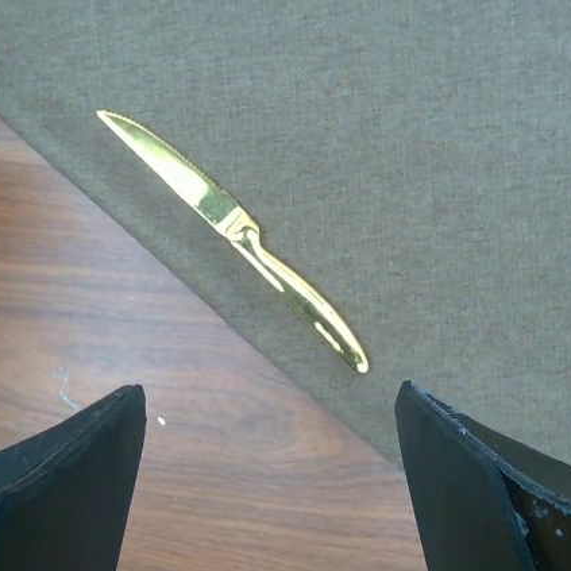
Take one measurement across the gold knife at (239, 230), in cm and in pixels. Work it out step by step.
Actual span ≈ 20.1 cm
Opposite edges: (122, 115), (365, 355)
Span in the image = √((365 - 122)² + (355 - 115)²) = 342 px
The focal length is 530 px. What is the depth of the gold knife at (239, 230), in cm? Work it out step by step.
Distance = focal length · actual span / span in the image = 530 · 20.1 / 342 = 31.1 cm
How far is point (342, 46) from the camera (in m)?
0.293
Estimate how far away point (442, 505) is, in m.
0.110
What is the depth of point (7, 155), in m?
0.322
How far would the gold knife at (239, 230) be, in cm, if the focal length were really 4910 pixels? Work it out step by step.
Distance = focal length · actual span / span in the image = 4910 · 20.1 / 342 = 288.6 cm
